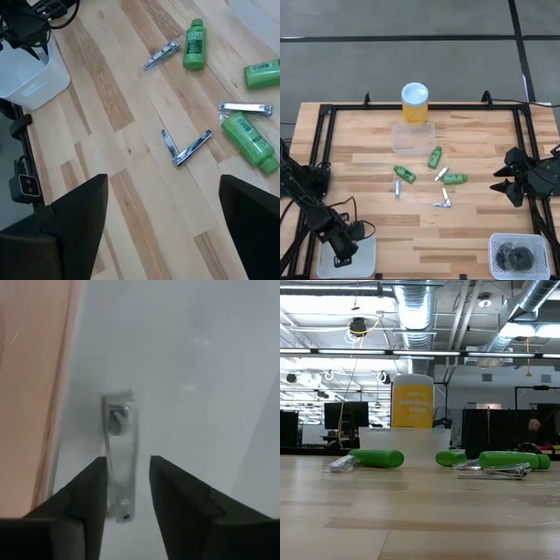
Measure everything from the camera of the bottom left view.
From the end effector fingertips to the nail clipper near x=119, y=455 it is 31mm.
The arm brings its fingertips to the white bin near x=208, y=372 by translating the gripper 44mm to the right, 34mm up and 42mm forward.
